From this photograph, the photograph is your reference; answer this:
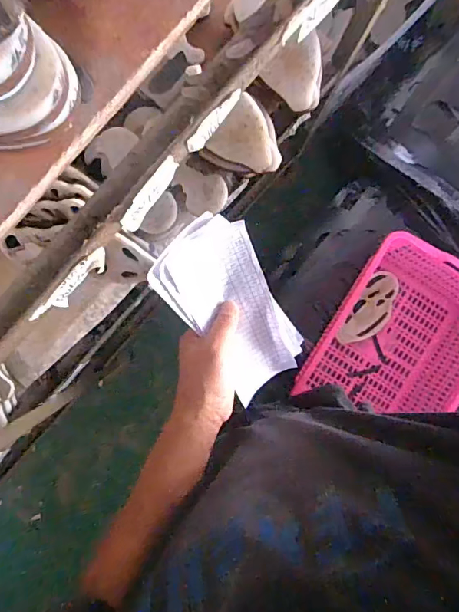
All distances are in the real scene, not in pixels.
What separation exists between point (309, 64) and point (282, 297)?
2.218 feet

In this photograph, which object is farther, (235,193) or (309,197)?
(309,197)

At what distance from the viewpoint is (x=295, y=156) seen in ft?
3.974

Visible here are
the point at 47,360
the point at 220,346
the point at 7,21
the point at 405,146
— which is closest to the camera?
the point at 7,21

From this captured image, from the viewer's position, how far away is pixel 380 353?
121.0 cm

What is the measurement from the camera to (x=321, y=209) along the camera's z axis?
4.119ft

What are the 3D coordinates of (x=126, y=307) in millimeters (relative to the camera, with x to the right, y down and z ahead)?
(-196, 4, 833)

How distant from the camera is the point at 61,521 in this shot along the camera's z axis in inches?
60.53

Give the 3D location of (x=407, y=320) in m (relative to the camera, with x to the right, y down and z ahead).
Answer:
(0.490, 0.041, 1.209)

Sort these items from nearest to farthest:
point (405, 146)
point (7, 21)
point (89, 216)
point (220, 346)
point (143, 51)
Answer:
point (7, 21)
point (143, 51)
point (89, 216)
point (220, 346)
point (405, 146)

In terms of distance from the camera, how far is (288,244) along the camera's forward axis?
4.159 feet

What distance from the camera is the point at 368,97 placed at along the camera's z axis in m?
1.210

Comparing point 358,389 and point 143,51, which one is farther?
point 358,389

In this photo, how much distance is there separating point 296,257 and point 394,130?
16.20 inches

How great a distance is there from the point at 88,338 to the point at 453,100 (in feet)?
3.402

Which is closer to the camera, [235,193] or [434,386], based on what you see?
[235,193]

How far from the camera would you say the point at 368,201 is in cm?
123.5

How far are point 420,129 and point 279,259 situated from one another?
49.2cm

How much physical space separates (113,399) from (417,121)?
125.1 centimetres

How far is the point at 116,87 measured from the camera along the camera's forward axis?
356mm

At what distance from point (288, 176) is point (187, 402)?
93.2cm

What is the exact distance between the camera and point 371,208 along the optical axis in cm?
124.0

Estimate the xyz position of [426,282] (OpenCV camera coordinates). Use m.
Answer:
(0.512, -0.061, 1.142)
